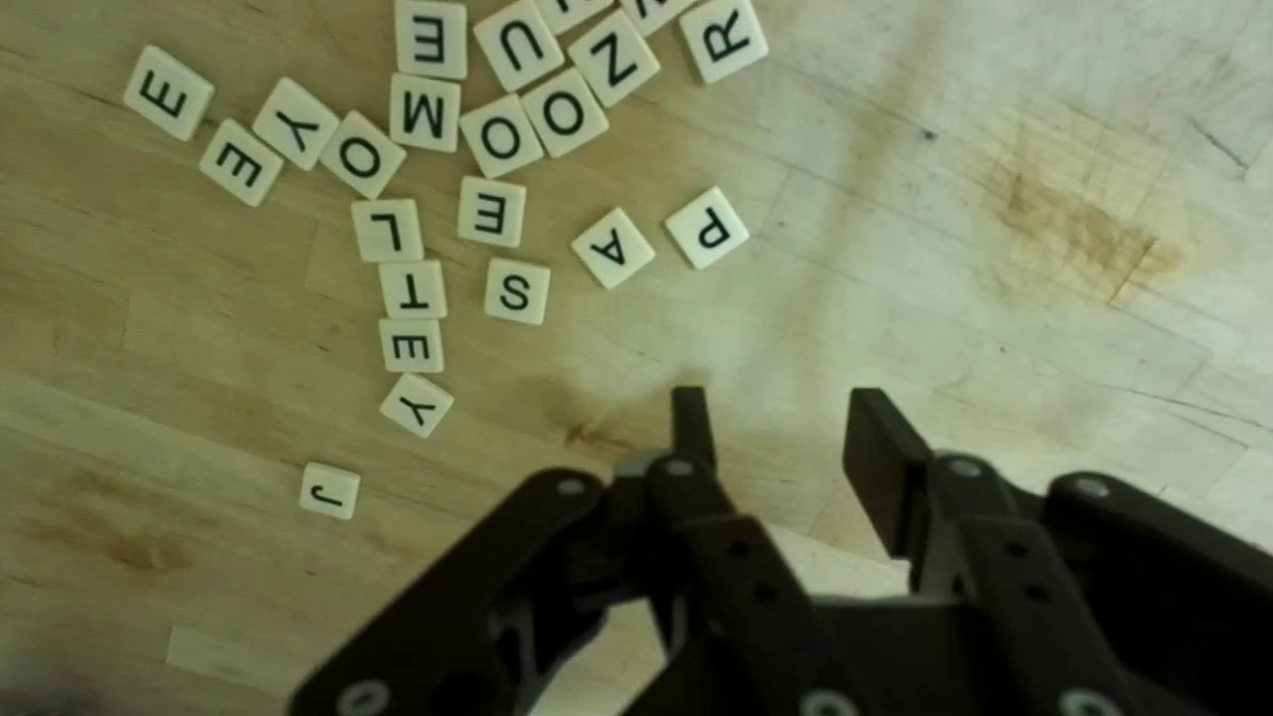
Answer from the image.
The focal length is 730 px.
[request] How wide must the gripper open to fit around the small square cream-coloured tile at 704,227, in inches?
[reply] 0.7 inches
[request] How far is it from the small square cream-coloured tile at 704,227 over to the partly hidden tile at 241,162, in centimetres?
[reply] 13.6 centimetres
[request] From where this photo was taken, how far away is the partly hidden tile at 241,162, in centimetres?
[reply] 21.2 centimetres
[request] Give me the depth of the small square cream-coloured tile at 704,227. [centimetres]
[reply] 21.7 centimetres
